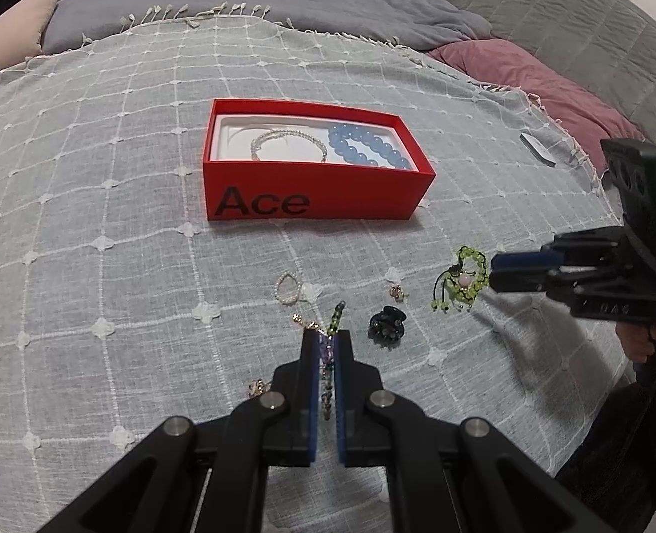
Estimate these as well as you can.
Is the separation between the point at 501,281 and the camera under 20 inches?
Yep
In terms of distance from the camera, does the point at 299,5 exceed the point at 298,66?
Yep
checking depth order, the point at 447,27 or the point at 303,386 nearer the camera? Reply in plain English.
For the point at 447,27 versus the point at 303,386, closer to the camera is the point at 303,386.
